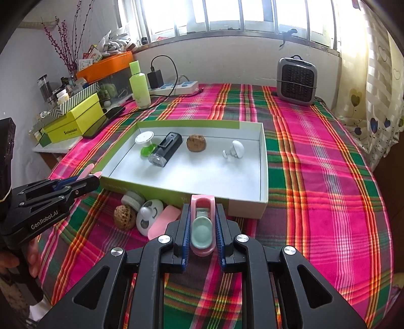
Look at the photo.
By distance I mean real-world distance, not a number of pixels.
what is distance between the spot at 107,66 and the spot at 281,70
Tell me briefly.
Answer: About 62.6cm, straight-line.
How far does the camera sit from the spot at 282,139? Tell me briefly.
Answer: Around 25.0cm.
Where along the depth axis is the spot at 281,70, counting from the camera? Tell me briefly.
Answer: Roughly 31.6cm.
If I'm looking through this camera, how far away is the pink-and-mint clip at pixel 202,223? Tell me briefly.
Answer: Somewhere near 10.6cm.
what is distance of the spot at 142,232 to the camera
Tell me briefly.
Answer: 15.5cm or so.
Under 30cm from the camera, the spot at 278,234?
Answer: Yes.
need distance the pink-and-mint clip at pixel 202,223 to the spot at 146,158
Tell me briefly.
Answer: About 18.5cm, straight-line.
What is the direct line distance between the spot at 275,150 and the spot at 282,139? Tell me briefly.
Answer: 3.9cm
